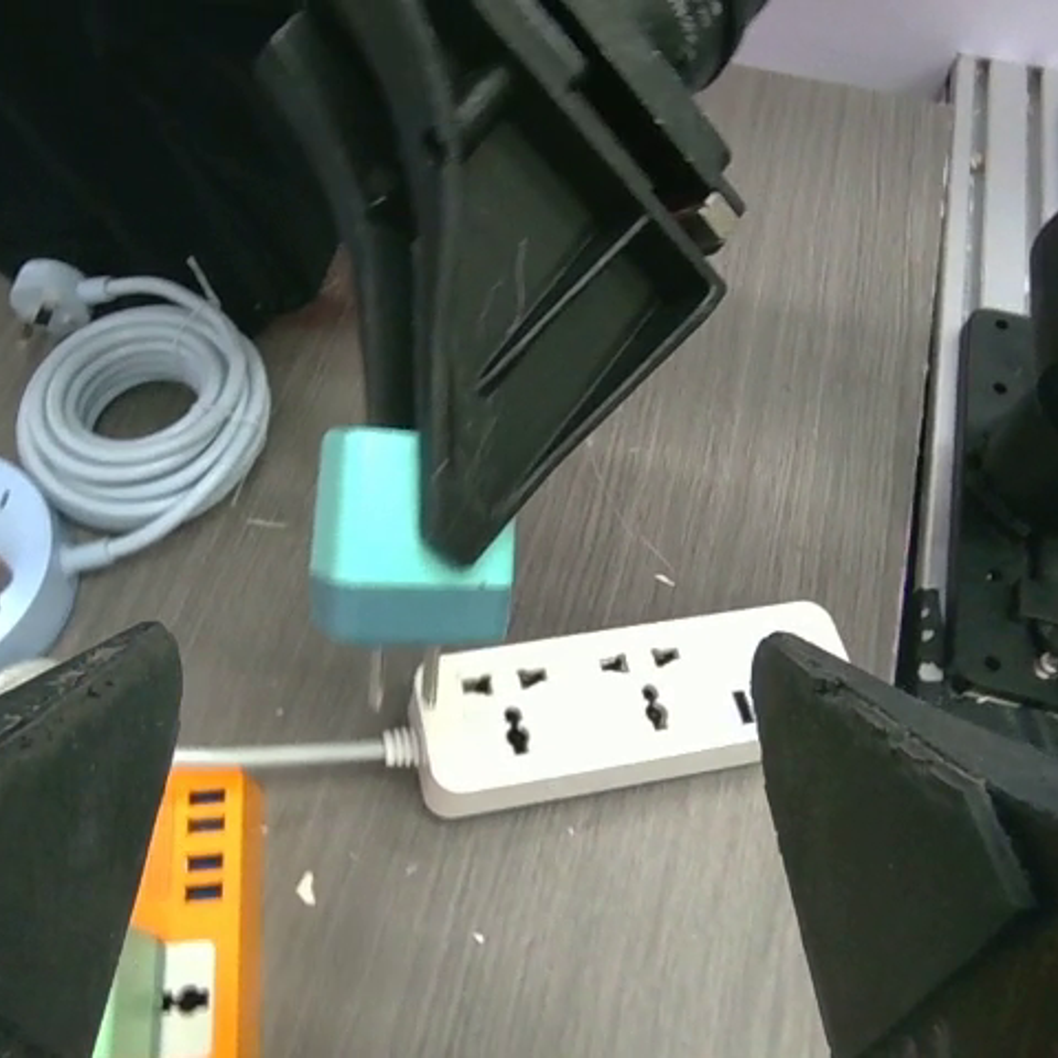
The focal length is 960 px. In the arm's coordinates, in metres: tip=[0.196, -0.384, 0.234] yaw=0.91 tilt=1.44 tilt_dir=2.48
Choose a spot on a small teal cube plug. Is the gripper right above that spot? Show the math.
Small teal cube plug: pixel (413, 563)
Spot straight below the gripper: (491, 919)
Error right in the image ≈ -0.012 m
Error up in the image ≈ 0.036 m
Image right, in the arm's axes = (cos(yaw), sin(yaw)) = (cos(0.91), sin(0.91)) = (0.614, 0.790)
Image up, in the arm's axes = (-sin(yaw), cos(yaw)) = (-0.790, 0.614)
Move = error right · image right + error up · image up = -0.012 · (0.614, 0.790) + 0.036 · (-0.790, 0.614) = (-0.036, 0.013) m
New position = tip + move = (0.196, -0.384) + (-0.036, 0.013) = (0.160, -0.371) m
Distance to move = √((-0.036)² + 0.013²) = 0.038 m
Lined up (within 0.02 m)? 0.038 ≥ 0.02, so no
